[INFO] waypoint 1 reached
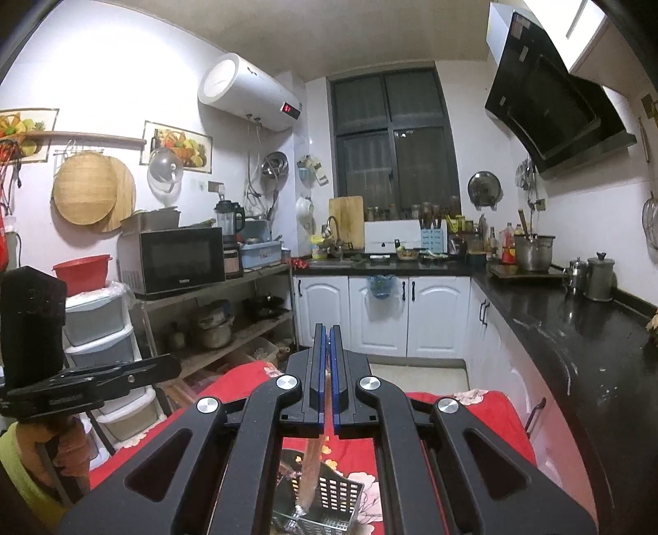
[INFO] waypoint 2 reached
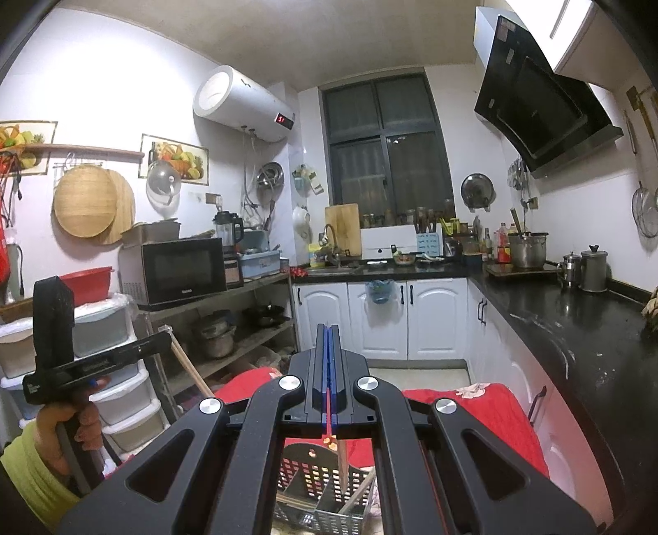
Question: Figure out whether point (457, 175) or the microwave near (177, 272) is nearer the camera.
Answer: the microwave near (177, 272)

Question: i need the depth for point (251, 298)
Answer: ~2.01 metres

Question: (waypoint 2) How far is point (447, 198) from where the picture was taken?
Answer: ~1.97 metres

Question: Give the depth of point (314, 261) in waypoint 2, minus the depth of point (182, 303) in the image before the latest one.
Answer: 0.96 metres

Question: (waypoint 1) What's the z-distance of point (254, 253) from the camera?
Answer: ~1.57 metres

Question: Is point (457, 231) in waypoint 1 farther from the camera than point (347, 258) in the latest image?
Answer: no

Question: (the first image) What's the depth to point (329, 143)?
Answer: ~2.22 metres

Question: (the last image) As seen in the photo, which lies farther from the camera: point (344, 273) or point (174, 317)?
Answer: point (344, 273)

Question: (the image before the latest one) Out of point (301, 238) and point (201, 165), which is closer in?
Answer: point (201, 165)

